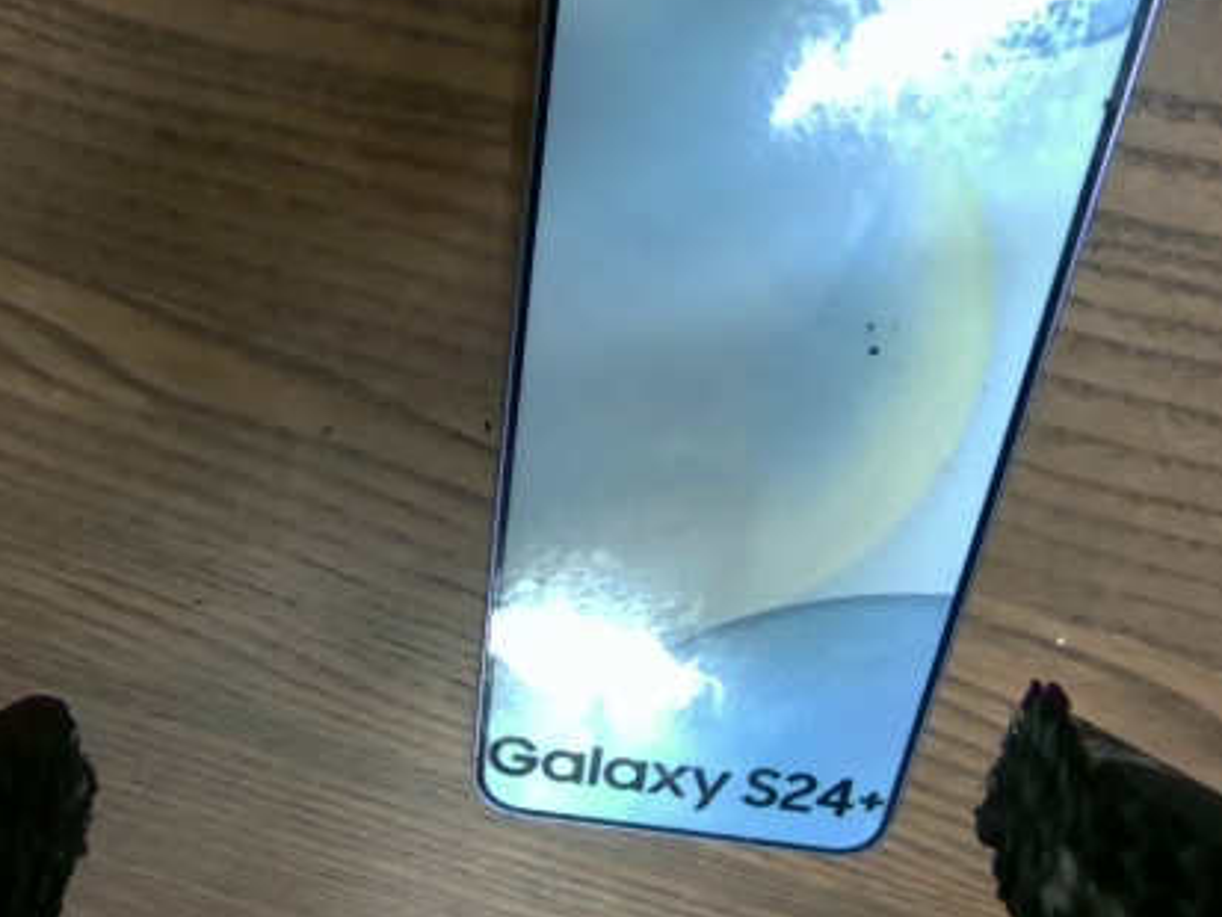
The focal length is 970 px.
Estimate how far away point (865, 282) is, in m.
0.13
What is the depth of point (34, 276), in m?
0.15
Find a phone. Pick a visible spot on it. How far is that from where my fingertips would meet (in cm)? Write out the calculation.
Where the fingertips would meet: pixel (548, 757), depth ~ 9.5 cm
Phone: pixel (841, 48), depth ~ 12.2 cm
Ahead = object depth - fingertip depth = 12.2 - 9.5 = 2.7 cm
Right of the fingertips ~ 3.7 cm
Down from the fingertips ~ -8.0 cm
Distance = sqrt(ahead**2 + right**2 + down**2) = sqrt(2.7**2 + 3.7**2 + (-8.0)**2) = 9.2 cm
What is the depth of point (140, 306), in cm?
15.0
